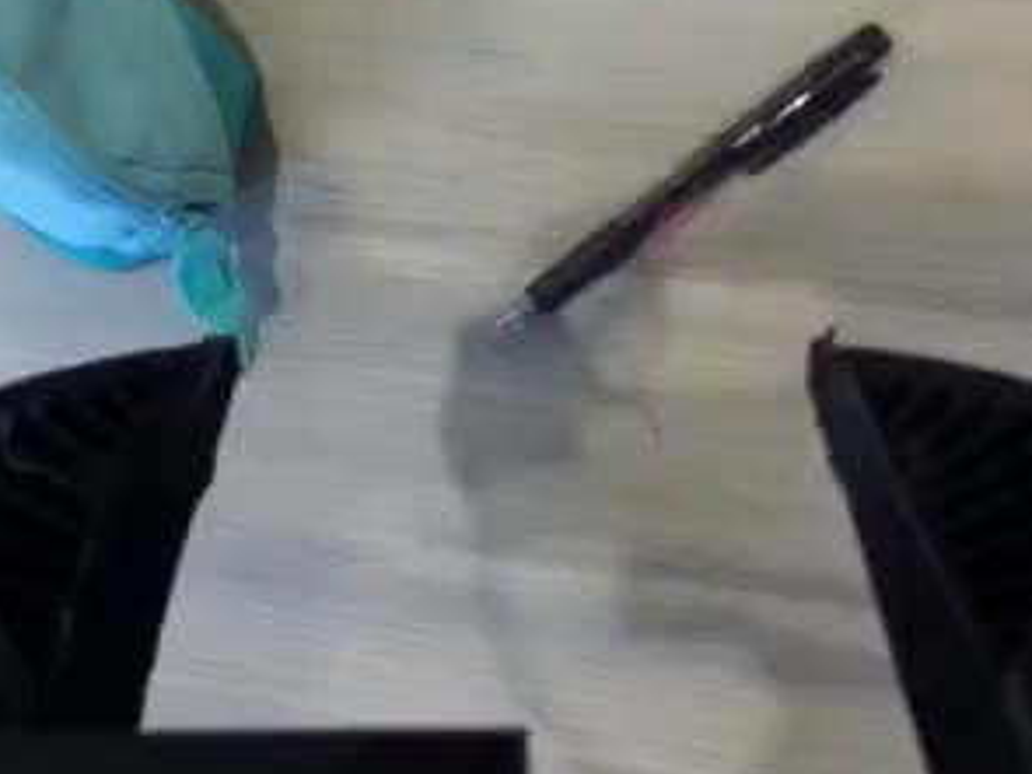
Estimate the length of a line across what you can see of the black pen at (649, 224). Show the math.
Physical size: about 13.6 cm
Endpoints: (516, 328), (887, 40)
Size in the image = sqrt((887 - 516)^2 + (328 - 40)^2) = 470 px
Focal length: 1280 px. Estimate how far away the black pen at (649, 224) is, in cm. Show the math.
Distance = focal length * physical size / size in the image = 1280 * 13.6 / 470 = 37.0 cm
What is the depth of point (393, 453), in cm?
39.0
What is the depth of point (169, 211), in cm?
34.5
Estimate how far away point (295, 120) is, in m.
0.396
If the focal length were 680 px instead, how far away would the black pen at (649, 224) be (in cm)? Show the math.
Distance = focal length * physical size / size in the image = 680 * 13.6 / 470 = 19.7 cm
